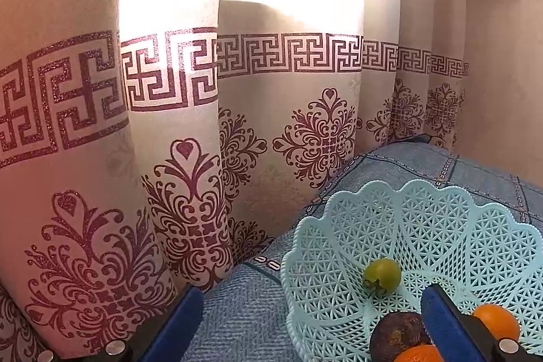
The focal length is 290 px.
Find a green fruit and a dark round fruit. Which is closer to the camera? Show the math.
Green fruit: at (383, 274), depth ≈ 19.3 cm
Dark round fruit: at (401, 331), depth ≈ 15.1 cm
Compare the depths: 15.1 < 19.3
Closer: dark round fruit
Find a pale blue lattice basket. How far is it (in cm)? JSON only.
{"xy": [450, 241], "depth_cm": 23.4}
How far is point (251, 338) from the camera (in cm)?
17.0
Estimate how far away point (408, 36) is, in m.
0.461
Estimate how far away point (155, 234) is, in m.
0.160
